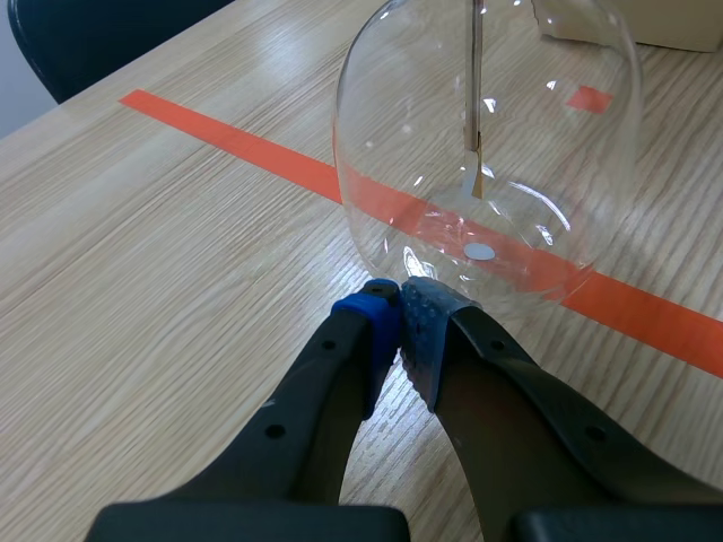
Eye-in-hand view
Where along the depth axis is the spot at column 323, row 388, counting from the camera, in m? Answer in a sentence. The spot at column 323, row 388 has a depth from the camera of 0.08 m.
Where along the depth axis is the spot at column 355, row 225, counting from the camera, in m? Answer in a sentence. The spot at column 355, row 225 has a depth from the camera of 0.21 m.
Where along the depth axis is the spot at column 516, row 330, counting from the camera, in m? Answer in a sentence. The spot at column 516, row 330 has a depth from the camera of 0.16 m.
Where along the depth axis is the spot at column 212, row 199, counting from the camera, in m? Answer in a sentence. The spot at column 212, row 199 has a depth from the camera of 0.24 m.
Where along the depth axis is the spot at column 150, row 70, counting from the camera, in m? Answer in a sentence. The spot at column 150, row 70 has a depth from the camera of 0.38 m.
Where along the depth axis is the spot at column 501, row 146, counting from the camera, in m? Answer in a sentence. The spot at column 501, row 146 has a depth from the camera of 0.22 m.
